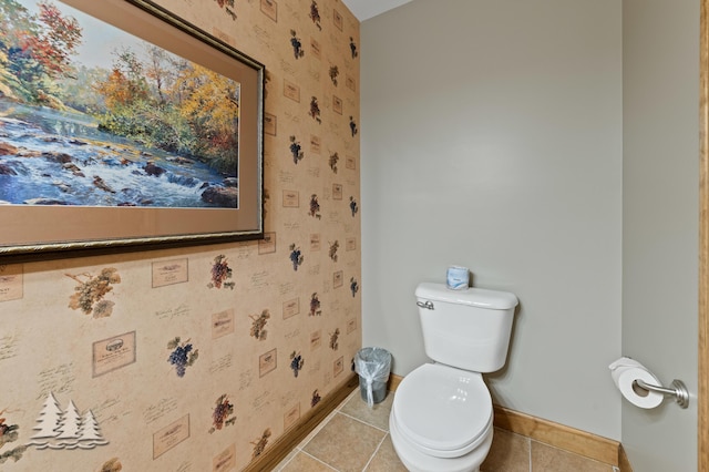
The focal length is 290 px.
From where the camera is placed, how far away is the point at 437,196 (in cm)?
171

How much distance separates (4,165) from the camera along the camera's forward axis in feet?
2.12

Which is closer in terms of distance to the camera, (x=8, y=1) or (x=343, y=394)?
(x=8, y=1)

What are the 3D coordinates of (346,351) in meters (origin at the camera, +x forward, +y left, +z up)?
(1.87, 0.05, -0.74)

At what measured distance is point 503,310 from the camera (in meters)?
1.37

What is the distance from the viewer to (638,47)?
1123 mm

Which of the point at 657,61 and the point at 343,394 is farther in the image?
the point at 343,394

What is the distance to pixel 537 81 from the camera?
56.9 inches

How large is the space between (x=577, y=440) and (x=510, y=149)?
1473 mm

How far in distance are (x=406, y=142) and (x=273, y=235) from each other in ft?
3.29

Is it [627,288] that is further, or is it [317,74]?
[317,74]

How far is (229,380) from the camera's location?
116 cm

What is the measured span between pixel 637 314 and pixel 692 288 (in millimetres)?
475

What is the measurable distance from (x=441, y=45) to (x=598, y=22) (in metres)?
0.71

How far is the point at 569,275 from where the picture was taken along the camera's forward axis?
1.41m

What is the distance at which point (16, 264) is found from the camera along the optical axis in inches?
26.7

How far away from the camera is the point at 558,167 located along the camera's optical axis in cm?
141

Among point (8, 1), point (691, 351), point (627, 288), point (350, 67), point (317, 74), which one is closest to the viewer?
point (8, 1)

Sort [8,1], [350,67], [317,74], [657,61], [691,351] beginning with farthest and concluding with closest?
[350,67] → [317,74] → [657,61] → [691,351] → [8,1]

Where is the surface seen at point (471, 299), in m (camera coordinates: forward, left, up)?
(1.42, -0.56, -0.31)

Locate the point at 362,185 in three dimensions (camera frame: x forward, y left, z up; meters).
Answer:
(1.98, -0.06, 0.34)

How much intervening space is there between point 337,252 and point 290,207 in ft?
1.55

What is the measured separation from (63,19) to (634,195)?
192cm
